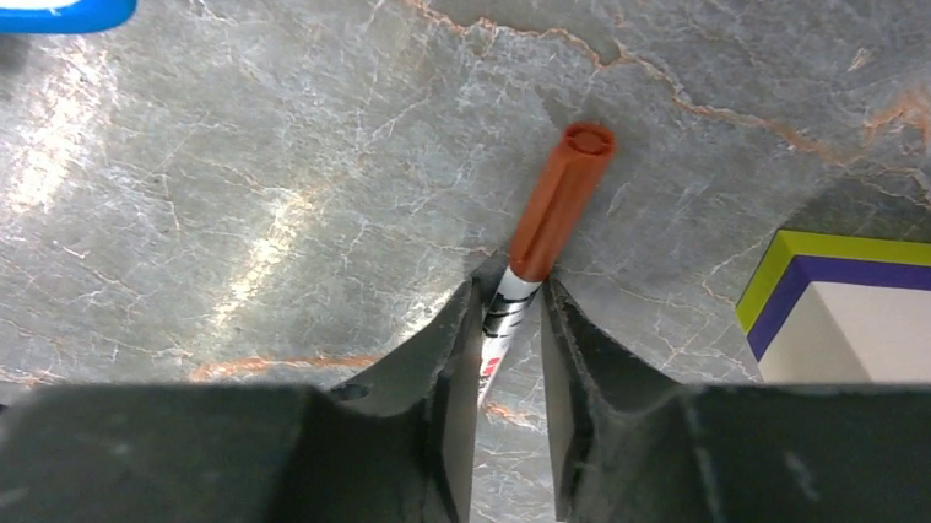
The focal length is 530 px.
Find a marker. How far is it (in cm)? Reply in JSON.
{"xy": [575, 166], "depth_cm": 11.5}
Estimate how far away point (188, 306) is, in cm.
15.6
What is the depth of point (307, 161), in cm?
12.5
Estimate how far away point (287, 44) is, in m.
0.108
